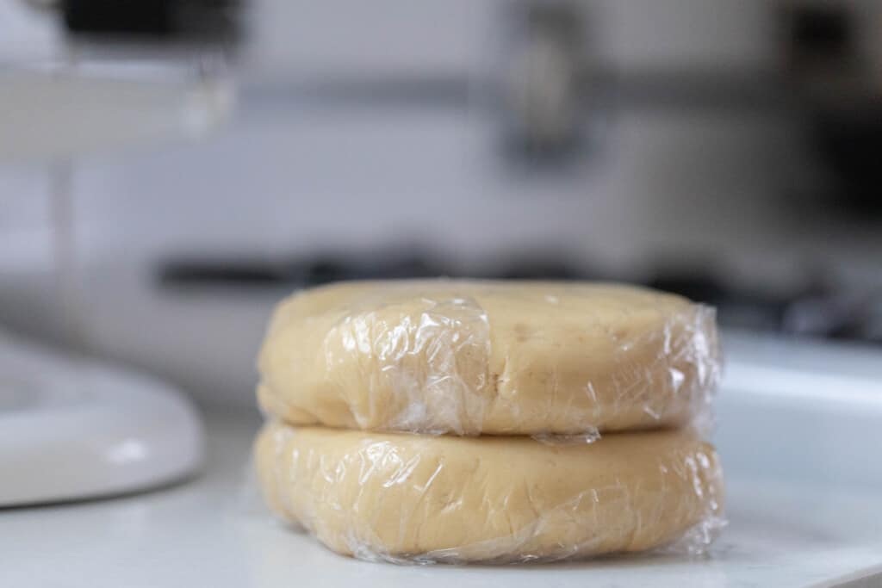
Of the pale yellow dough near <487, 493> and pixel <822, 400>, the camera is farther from pixel <822, 400>.
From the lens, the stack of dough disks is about 480 millimetres away.
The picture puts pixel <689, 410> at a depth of 510 millimetres.
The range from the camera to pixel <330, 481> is 494 millimetres.
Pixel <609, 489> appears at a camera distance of 485 millimetres.
